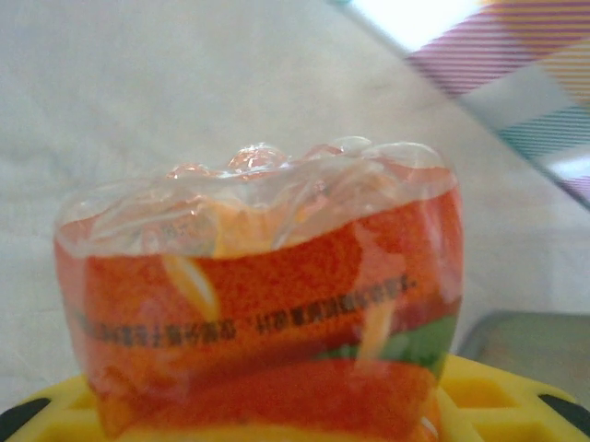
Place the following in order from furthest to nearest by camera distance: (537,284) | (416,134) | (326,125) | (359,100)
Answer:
1. (537,284)
2. (416,134)
3. (359,100)
4. (326,125)

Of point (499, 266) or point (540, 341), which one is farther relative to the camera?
point (499, 266)

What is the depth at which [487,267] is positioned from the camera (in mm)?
405

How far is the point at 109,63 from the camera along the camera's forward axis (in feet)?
0.722

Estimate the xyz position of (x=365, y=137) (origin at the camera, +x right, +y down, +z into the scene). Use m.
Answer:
(0.069, -0.076, 0.327)

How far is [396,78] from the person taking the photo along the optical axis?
359 mm

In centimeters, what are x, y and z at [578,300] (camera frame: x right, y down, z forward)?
(41.5, 11.3, 51.5)

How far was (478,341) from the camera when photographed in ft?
1.155

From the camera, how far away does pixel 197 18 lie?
25.4 cm

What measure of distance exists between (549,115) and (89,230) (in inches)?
19.00

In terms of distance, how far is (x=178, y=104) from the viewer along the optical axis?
0.240 metres

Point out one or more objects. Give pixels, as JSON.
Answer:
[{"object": "bottle", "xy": [268, 305]}]

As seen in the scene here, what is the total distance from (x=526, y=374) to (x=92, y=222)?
1.138 feet

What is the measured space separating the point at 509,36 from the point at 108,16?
13.20 inches

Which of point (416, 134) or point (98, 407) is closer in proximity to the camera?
point (98, 407)

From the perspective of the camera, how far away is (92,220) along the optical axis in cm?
20.3

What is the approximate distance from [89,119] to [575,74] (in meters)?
0.432

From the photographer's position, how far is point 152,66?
0.767ft
